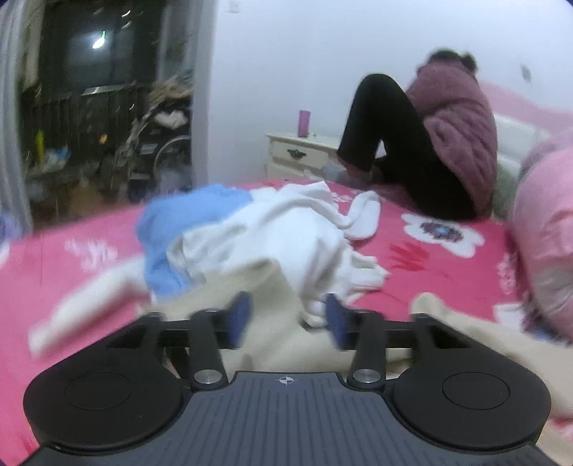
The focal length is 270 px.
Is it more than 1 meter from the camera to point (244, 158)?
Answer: yes
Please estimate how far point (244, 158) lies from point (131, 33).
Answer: 2.29 meters
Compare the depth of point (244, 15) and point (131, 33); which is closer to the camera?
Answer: point (244, 15)
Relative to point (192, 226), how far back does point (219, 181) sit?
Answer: 1.31 meters
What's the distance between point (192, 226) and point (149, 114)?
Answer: 1.72 meters
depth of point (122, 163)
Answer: 1.68 meters
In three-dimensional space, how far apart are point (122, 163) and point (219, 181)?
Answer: 0.83 meters
